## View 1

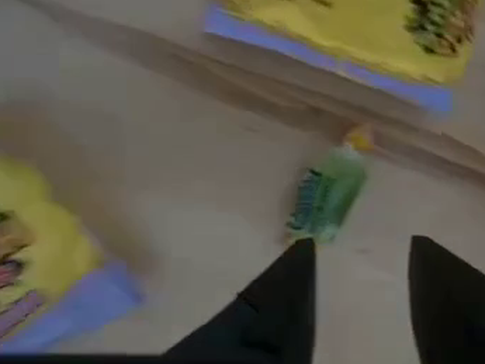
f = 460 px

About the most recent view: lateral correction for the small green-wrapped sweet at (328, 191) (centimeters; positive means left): 0.5
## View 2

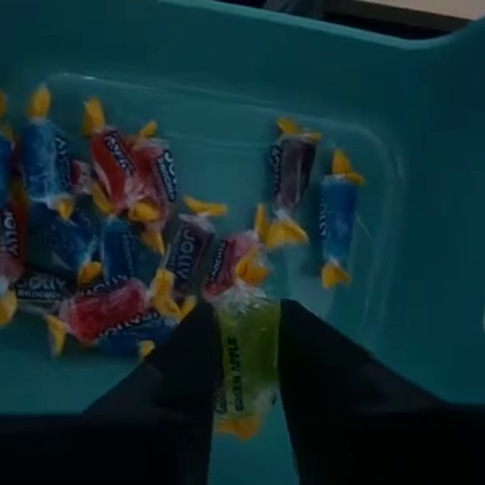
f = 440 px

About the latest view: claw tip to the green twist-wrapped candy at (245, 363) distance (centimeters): 1.6
